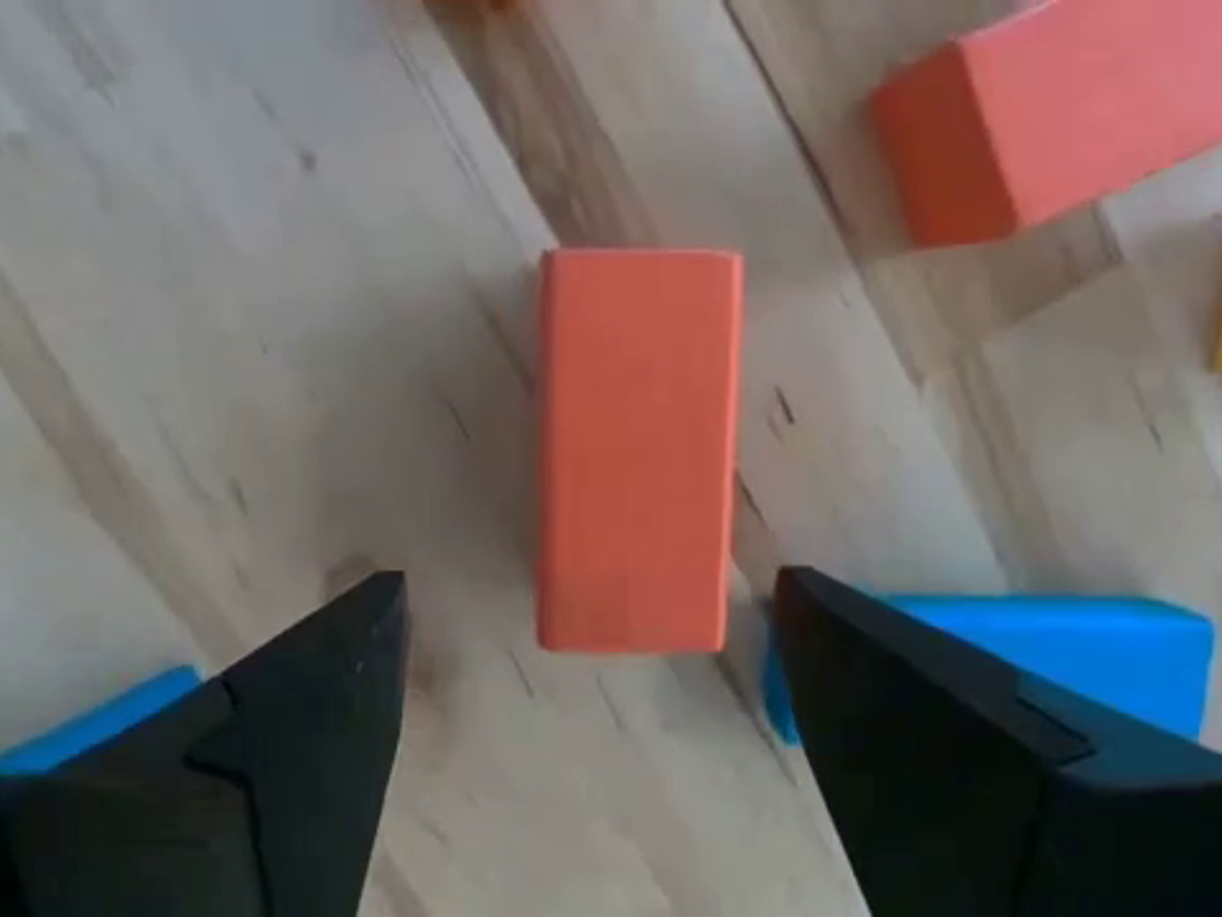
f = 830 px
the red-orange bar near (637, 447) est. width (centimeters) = 2.9
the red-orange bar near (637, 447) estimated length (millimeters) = 61
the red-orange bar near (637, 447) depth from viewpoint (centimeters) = 12.3
